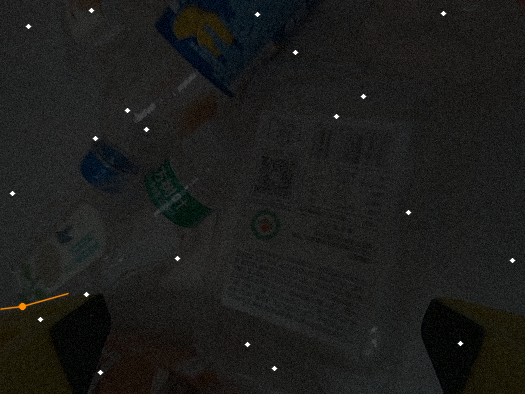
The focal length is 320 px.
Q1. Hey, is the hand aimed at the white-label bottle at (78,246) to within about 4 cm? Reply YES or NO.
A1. NO

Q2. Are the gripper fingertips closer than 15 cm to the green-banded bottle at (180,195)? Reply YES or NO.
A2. YES

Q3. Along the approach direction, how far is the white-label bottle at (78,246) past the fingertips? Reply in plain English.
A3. That'd be 6.7 cm.

